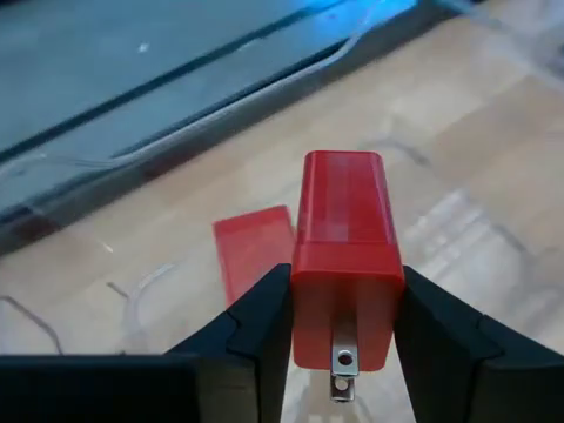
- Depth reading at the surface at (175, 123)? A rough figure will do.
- around 31 centimetres
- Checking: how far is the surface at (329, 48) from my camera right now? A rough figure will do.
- around 34 centimetres
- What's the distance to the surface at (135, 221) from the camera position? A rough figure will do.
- around 27 centimetres
